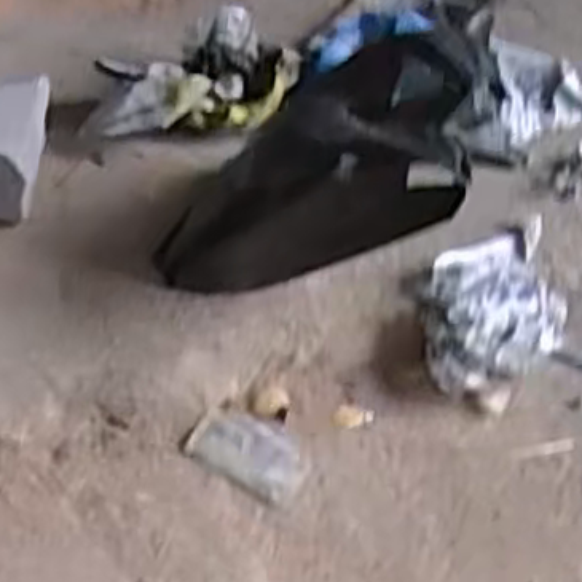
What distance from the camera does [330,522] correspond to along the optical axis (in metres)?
0.839

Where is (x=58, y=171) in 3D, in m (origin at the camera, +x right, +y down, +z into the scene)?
(-0.203, -0.104, 1.023)

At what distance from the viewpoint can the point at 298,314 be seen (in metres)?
0.922

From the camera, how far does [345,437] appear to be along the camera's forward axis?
2.901ft

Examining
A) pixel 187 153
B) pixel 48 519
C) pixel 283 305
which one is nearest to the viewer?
pixel 48 519

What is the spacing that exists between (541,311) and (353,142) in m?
0.232

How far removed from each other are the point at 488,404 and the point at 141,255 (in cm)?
29.7

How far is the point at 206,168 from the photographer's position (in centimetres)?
103.1

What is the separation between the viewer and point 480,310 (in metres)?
0.899

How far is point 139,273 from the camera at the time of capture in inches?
36.80

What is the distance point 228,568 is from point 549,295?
333 millimetres

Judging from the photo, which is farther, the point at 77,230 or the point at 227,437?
the point at 77,230

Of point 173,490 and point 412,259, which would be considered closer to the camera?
point 173,490

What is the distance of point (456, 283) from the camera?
3.009 feet

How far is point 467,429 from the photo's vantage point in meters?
0.889

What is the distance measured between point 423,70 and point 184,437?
1.057 feet

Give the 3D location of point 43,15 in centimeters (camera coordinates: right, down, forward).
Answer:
(-25.1, -28.0, 117.8)

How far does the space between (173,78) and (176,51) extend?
4.8 centimetres

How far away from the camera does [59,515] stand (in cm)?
84.0

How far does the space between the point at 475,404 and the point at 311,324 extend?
140 millimetres

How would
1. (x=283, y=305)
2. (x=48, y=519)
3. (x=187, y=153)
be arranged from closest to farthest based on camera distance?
(x=48, y=519), (x=283, y=305), (x=187, y=153)

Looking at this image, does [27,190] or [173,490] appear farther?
[27,190]

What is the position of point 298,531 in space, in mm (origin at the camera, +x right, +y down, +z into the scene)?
(6, 166, 834)
